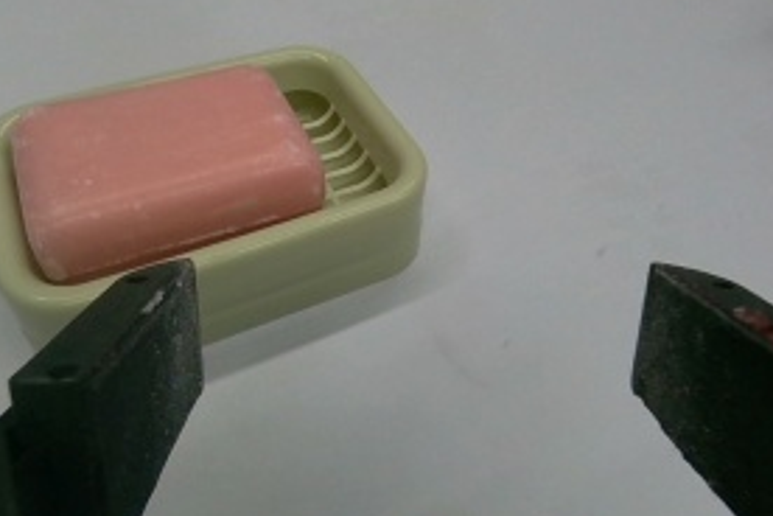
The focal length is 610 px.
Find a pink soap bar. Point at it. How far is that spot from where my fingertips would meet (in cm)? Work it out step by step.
Where the fingertips would meet: at (410, 304), depth ≈ 11.4 cm
Pink soap bar: at (163, 166), depth ≈ 15.8 cm
Forward = object depth - fingertip depth = 15.8 - 11.4 = 4.4 cm
Right of the fingertips ≈ -6.0 cm
Down from the fingertips ≈ -3.3 cm
Total distance = sqrt(forward^2 + right^2 + down^2) = sqrt(4.4^2 + (-6.0)^2 + (-3.3)^2) = 8.1 cm
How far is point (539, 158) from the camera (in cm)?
23.7
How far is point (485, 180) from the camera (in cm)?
22.8
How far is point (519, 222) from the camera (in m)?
0.215
